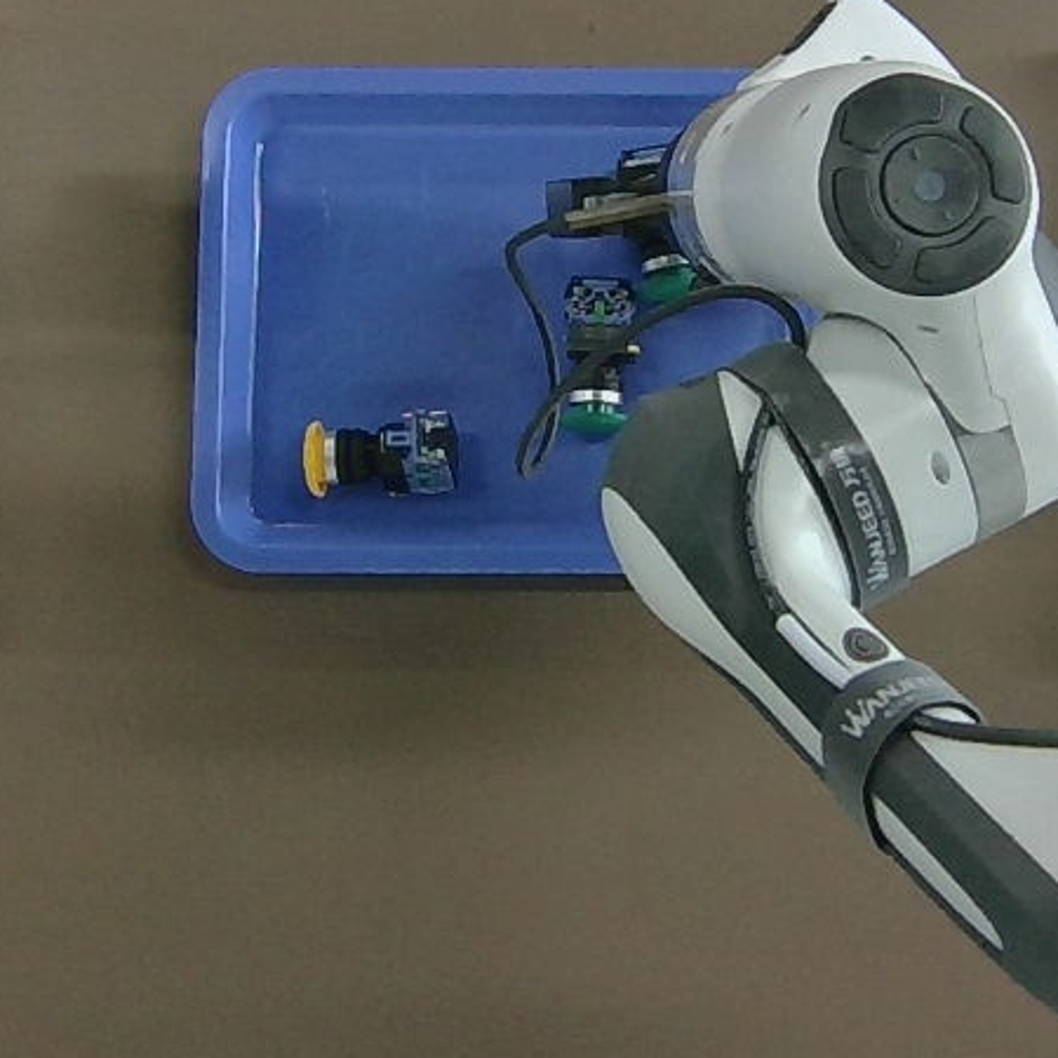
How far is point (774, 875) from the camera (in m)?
0.846
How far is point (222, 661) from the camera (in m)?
0.855
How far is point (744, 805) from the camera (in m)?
0.847
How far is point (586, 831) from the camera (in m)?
0.848
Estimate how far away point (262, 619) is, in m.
0.854
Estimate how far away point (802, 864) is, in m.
0.847
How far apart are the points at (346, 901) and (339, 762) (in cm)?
7.1
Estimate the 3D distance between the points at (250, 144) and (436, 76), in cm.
10.8
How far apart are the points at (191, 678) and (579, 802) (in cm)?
21.6
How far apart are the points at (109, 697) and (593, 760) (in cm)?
25.9
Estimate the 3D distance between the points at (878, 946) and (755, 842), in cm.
8.4
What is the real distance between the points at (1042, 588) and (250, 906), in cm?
45.0
